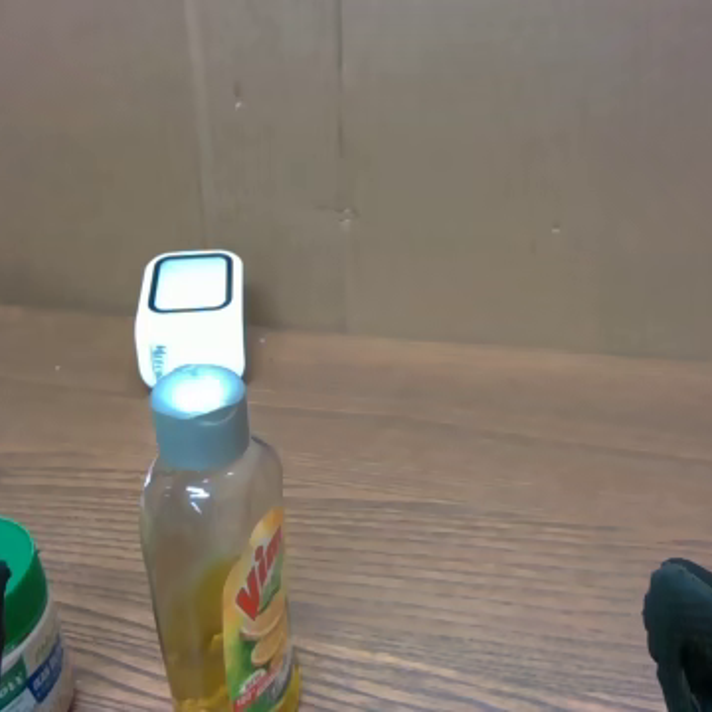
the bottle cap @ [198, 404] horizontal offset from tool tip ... Left: 2 inches
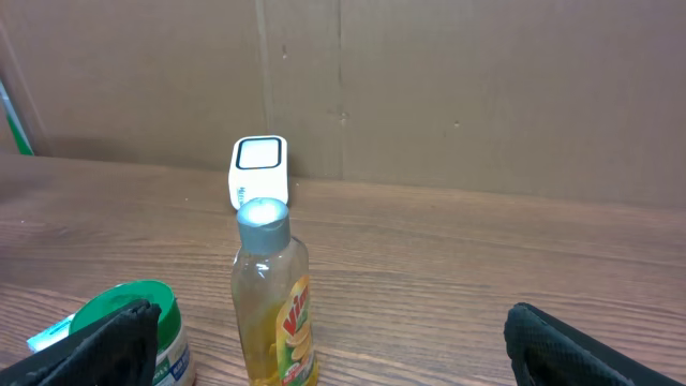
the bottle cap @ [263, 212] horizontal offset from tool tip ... Left: 2 inches
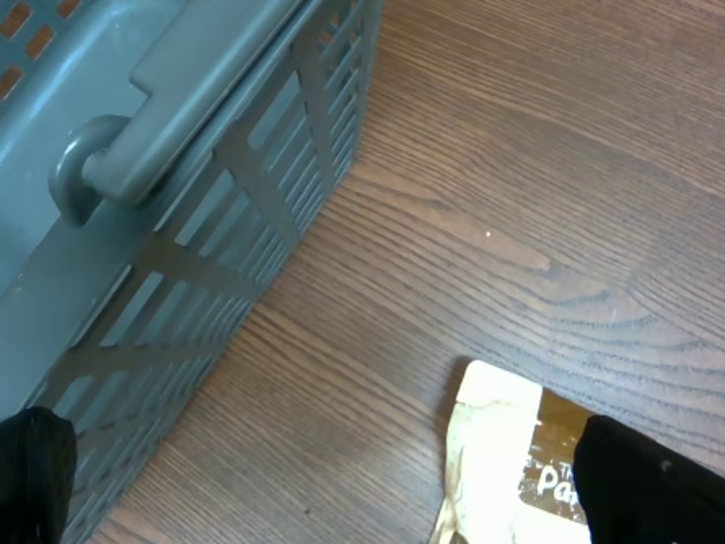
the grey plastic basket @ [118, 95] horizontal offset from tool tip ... Left: 6 inches
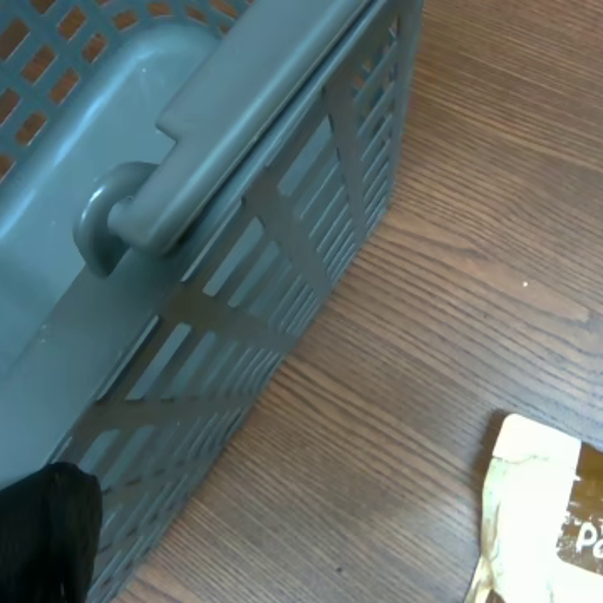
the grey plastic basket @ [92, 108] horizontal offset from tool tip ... Left: 7 inches
